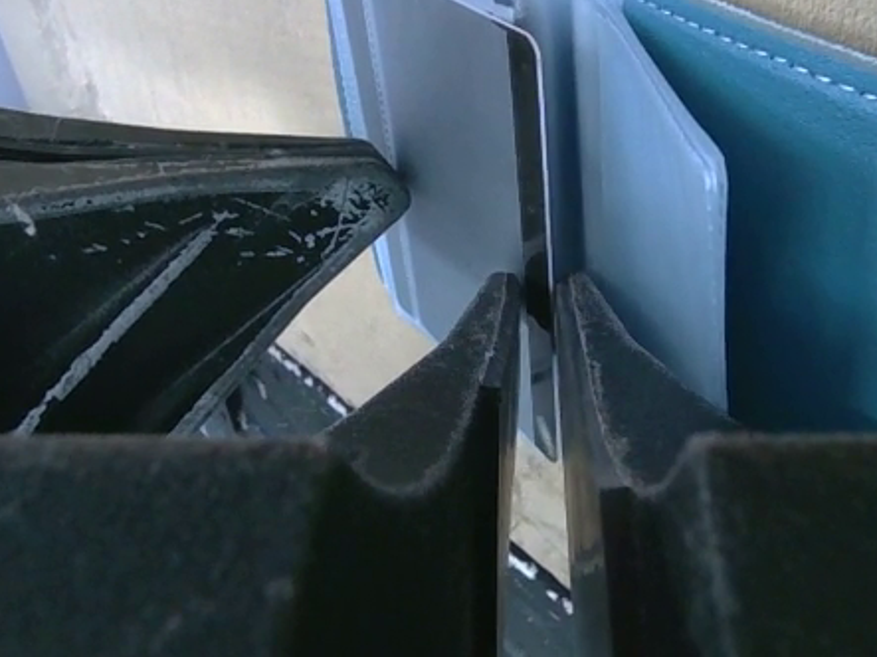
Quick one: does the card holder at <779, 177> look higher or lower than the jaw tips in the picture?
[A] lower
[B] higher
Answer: B
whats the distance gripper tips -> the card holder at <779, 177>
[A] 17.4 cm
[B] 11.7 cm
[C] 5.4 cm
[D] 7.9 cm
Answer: C
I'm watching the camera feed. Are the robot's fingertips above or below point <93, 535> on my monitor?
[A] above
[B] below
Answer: A
